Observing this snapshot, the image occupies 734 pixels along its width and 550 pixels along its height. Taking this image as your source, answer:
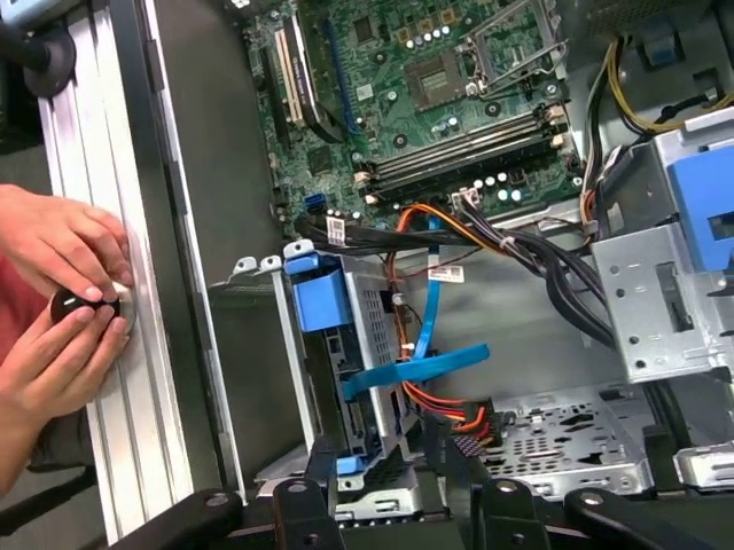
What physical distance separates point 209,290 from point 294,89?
0.724 feet

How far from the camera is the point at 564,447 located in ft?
0.819

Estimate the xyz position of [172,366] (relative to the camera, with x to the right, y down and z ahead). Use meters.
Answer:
(-0.104, 0.047, 0.246)

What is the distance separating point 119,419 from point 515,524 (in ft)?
1.624

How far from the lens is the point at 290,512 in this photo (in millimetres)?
100

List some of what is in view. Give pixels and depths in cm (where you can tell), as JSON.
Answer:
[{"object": "blue flat cable", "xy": [424, 367]}, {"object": "motherboard", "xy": [436, 104], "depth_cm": 36.1}]

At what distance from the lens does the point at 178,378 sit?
244 millimetres

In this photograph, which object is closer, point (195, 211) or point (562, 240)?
point (195, 211)

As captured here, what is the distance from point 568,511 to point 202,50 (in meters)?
0.361

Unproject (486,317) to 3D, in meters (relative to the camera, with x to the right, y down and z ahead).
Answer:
(0.098, 0.030, 0.365)

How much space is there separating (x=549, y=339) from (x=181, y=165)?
28.5 cm

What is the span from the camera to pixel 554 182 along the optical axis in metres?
0.334

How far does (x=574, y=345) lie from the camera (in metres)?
0.342

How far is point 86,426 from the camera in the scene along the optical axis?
73.4 cm

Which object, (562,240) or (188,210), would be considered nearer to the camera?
(188,210)

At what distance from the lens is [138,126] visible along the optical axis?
0.849ft

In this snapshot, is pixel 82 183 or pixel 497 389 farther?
pixel 82 183

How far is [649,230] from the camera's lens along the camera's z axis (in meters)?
0.186
